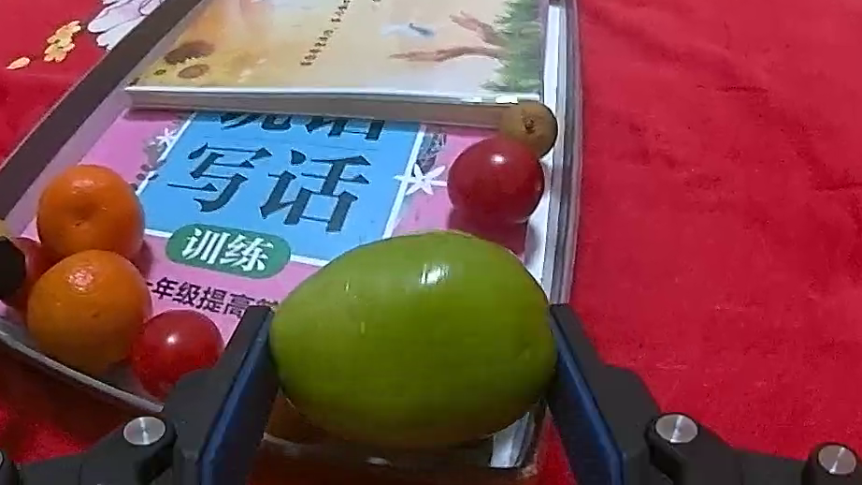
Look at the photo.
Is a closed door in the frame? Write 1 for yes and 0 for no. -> 0
